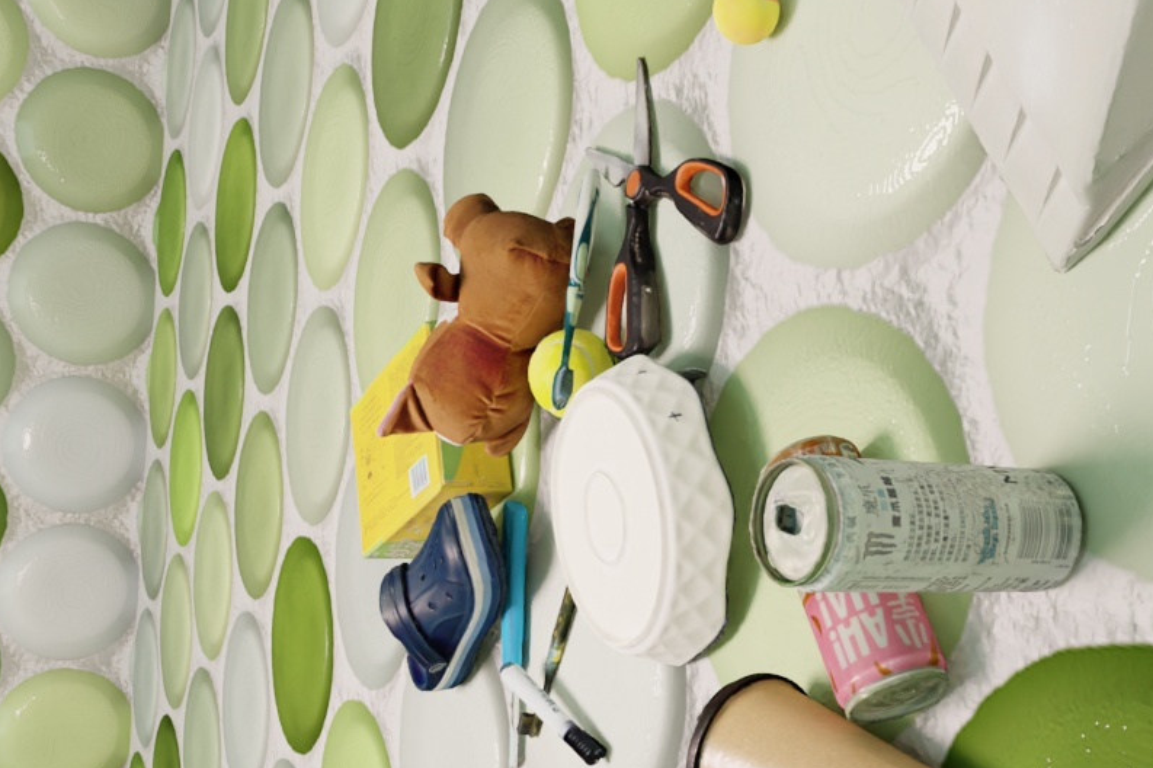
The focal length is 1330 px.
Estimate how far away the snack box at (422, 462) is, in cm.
121.3
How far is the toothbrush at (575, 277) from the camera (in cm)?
94.3
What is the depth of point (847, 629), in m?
0.667
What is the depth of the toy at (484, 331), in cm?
101.5
